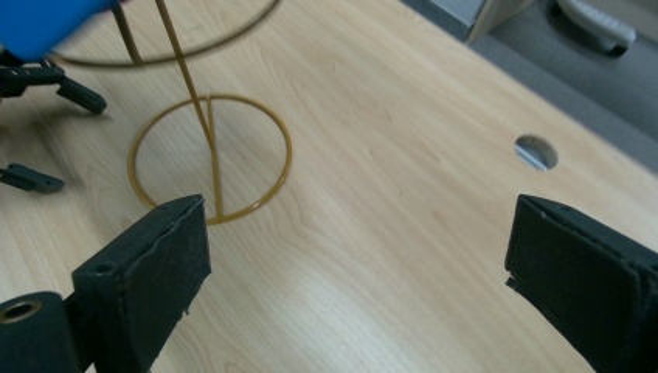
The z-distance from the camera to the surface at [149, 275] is 65 mm.
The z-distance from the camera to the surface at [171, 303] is 73 mm.
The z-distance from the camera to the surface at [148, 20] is 435 mm.
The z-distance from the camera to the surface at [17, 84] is 298 mm.
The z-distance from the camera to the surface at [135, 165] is 324 mm.
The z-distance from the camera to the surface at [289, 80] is 404 mm.
